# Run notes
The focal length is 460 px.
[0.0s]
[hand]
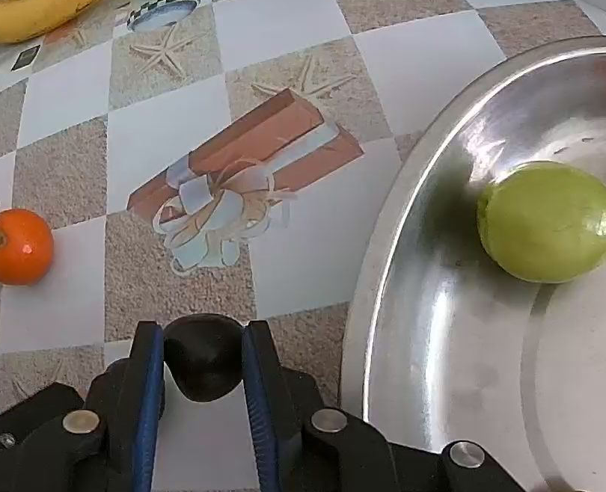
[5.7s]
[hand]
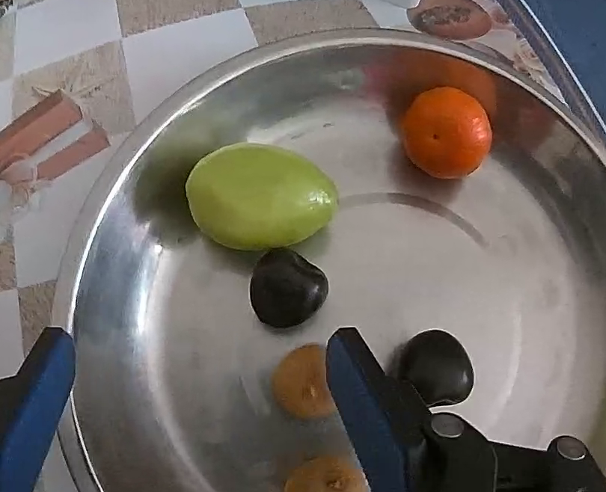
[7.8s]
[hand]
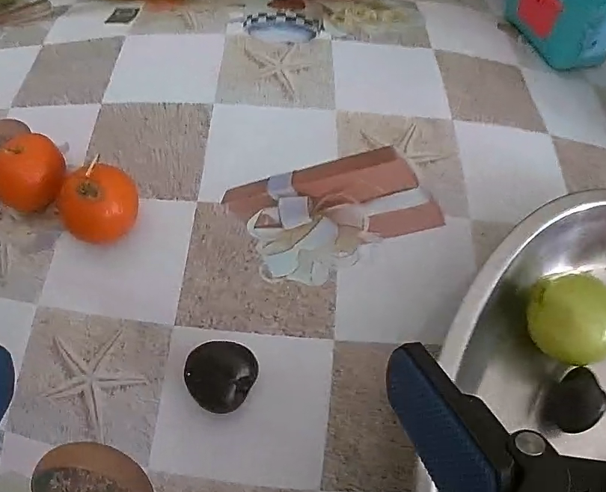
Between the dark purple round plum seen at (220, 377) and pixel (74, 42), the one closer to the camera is the dark purple round plum seen at (220, 377).
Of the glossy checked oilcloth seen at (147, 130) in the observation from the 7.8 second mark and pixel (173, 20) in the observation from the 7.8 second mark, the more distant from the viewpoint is pixel (173, 20) in the observation from the 7.8 second mark.
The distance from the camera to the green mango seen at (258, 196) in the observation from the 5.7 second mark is 6.0 inches.
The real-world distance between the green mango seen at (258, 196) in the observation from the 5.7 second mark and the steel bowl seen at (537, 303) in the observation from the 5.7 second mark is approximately 5.0 inches.
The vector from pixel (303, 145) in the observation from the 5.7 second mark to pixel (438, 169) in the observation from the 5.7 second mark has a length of 2.3 inches.
